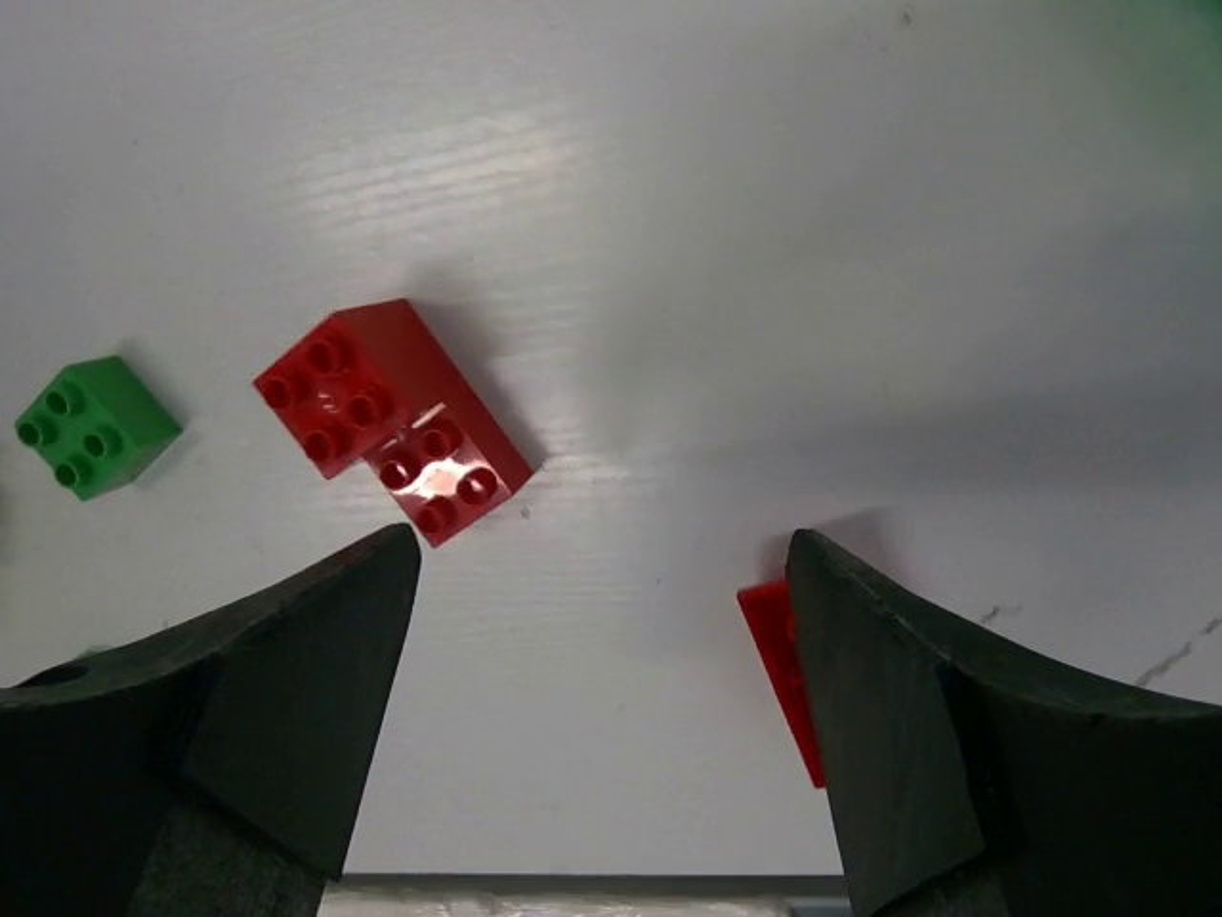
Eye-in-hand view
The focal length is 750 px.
[request] To stop the L-shaped red brick @ (390, 421) from being pushed sideways into the green brick @ (96, 425), which side of the L-shaped red brick @ (390, 421) should a stopper go on, right or left, as the camera sees it?
[a] left
[b] right
[reply] a
[request] Would a small pan to the left move the green brick @ (96, 425) closer to the edge of the picture?
[a] yes
[b] no
[reply] b
[request] Would it be wrong to say the L-shaped red brick @ (390, 421) is in the left half of the picture?
[a] yes
[b] no
[reply] b
